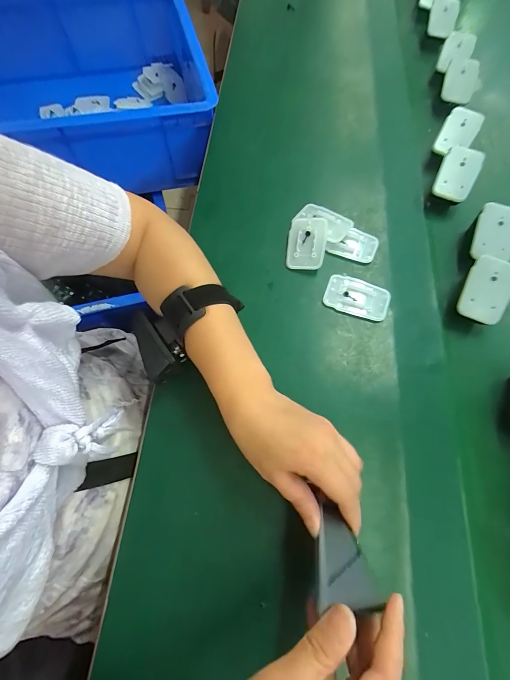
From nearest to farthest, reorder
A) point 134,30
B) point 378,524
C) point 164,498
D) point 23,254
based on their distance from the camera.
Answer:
point 23,254 < point 378,524 < point 164,498 < point 134,30

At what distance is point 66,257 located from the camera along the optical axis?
226 millimetres

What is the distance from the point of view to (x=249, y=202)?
1.331m

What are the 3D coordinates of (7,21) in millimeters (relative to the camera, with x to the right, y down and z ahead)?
(-432, -557, 511)

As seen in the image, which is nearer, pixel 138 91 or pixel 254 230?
pixel 138 91

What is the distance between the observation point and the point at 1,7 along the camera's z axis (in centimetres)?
49.8

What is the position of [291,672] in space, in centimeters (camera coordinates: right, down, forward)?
(2.0, 18.5, 16.3)

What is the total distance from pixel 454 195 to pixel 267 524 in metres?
0.430

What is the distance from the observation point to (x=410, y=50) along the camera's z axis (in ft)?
1.766

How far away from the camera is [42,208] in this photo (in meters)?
0.197

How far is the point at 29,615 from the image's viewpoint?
0.736ft

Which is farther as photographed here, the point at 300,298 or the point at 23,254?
the point at 300,298

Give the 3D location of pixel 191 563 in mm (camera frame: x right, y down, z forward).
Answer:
(-57, 202, 265)

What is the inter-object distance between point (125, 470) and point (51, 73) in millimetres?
758

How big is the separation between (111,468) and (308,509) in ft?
0.636

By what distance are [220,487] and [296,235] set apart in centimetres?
29.2

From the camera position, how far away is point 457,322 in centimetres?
32.2

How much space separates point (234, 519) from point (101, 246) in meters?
0.275

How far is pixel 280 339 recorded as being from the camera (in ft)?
1.060

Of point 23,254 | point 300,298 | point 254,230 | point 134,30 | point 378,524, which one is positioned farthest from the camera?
point 254,230

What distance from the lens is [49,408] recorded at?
0.667ft

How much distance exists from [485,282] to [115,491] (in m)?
0.432
